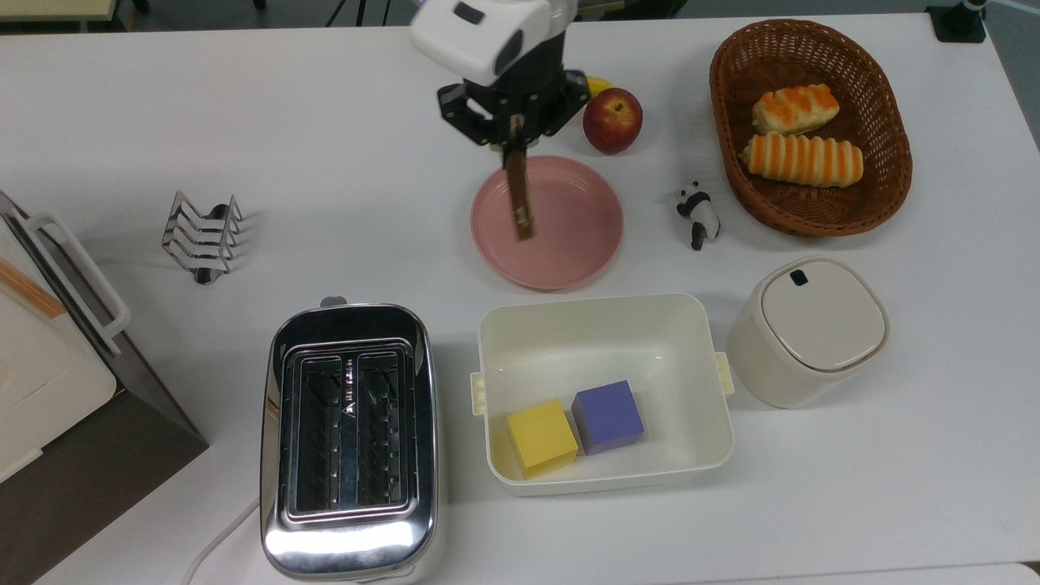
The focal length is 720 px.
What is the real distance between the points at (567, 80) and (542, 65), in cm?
6.7
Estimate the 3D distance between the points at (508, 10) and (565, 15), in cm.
5.1
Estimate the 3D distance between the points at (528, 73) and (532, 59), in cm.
1.3
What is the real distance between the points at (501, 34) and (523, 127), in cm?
15.7
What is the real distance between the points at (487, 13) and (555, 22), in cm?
5.3
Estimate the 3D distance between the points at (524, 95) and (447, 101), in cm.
6.3
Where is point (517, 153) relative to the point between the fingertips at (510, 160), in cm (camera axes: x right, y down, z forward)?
0.6, -0.4, -1.5
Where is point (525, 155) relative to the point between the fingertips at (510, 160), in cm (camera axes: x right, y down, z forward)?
1.4, -0.2, -1.4
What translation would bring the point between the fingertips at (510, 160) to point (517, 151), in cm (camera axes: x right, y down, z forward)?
0.7, -0.4, -2.4
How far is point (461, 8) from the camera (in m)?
0.472
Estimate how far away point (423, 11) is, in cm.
47.5
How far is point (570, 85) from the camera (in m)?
0.603
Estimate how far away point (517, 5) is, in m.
0.467
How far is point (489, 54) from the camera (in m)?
0.463
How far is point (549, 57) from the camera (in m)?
0.533
